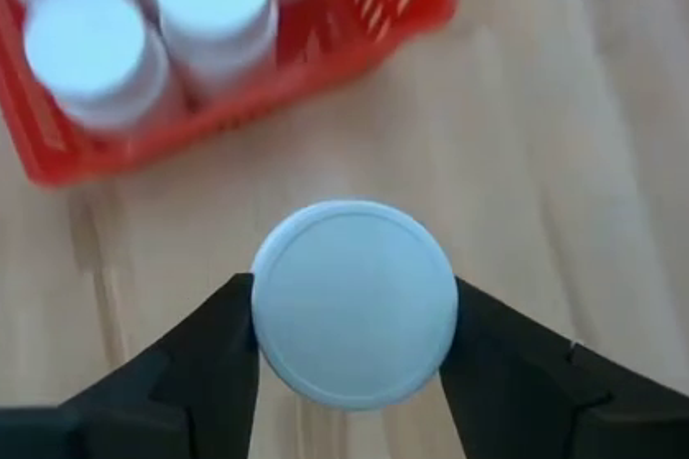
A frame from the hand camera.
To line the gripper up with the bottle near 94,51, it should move 7.3 centimetres left and 4.5 centimetres up.
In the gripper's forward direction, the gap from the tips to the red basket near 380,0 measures 14.0 centimetres.
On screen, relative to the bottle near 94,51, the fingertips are lower.
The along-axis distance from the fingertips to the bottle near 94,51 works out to 7.1 centimetres.
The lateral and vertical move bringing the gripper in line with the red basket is 2.3 centimetres right and 6.0 centimetres up.
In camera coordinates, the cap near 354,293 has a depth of 9.1 centimetres.
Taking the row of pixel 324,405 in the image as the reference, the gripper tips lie above it.
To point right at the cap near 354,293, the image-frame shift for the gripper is up.
